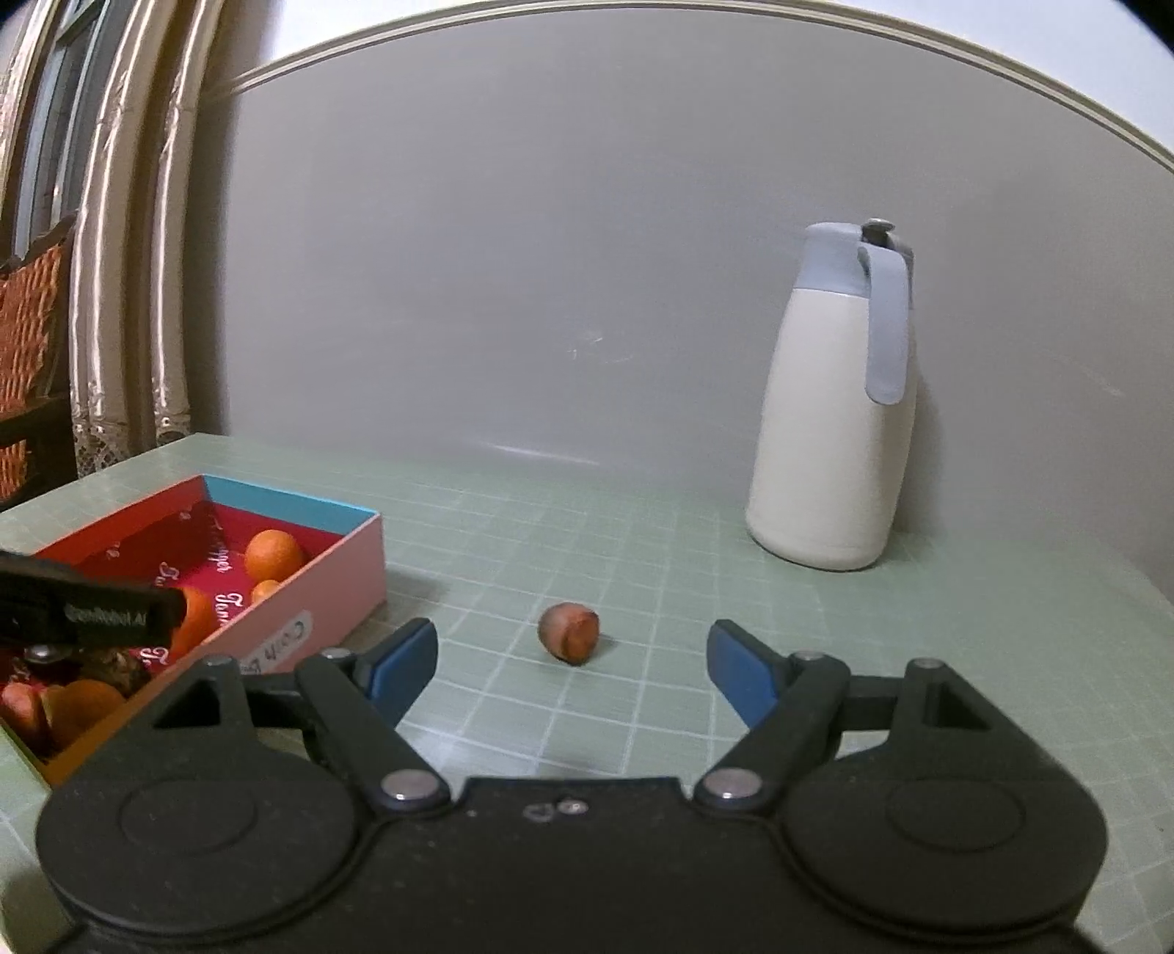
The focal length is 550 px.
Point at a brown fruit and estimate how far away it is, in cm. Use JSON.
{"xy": [569, 627], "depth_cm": 27.0}
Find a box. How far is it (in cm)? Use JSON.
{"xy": [189, 534], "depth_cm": 32.0}
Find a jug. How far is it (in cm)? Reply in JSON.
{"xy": [841, 385], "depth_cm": 34.5}
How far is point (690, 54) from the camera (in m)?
0.402
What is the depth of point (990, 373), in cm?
41.5
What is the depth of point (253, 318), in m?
0.623
